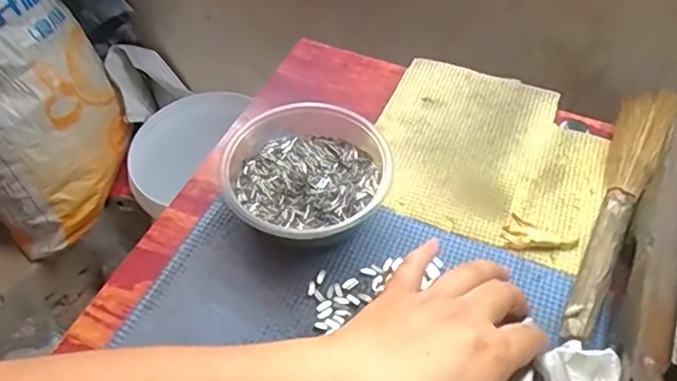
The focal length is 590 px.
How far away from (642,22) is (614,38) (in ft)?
0.09

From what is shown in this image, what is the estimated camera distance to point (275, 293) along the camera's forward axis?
38.7 centimetres

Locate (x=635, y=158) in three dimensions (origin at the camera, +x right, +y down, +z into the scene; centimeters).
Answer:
(21.5, -2.4, 43.7)

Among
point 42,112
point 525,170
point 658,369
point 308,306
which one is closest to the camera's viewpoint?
point 658,369

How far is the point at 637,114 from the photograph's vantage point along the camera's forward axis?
0.47 m

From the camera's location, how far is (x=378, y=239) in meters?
0.41

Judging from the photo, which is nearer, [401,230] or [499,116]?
[401,230]

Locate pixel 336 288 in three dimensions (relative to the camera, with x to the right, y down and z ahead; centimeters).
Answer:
(-0.2, 6.4, 38.8)

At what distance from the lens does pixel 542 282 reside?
15.47 inches

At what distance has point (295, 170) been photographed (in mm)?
413

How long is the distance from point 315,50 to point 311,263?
0.25 metres

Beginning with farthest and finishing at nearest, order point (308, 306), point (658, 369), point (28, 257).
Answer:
point (28, 257)
point (308, 306)
point (658, 369)

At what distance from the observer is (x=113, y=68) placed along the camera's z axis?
3.593 ft

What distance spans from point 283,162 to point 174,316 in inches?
5.16

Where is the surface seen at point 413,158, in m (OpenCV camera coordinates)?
(0.058, -0.025, 0.461)

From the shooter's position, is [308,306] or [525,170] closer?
[308,306]

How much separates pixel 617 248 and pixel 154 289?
30.6 cm

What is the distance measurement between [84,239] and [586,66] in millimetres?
852

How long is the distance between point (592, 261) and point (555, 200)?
0.202ft

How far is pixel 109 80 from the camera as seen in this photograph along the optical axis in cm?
96.7

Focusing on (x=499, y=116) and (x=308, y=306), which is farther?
(x=499, y=116)

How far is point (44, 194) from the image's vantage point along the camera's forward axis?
95.5cm

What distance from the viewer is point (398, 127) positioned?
1.578 ft
